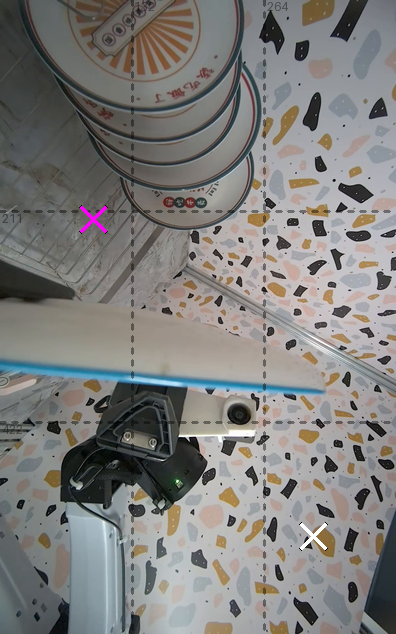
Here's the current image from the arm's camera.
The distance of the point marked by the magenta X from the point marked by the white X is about 95.2 cm.
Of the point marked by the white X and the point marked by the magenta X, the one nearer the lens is the point marked by the magenta X.
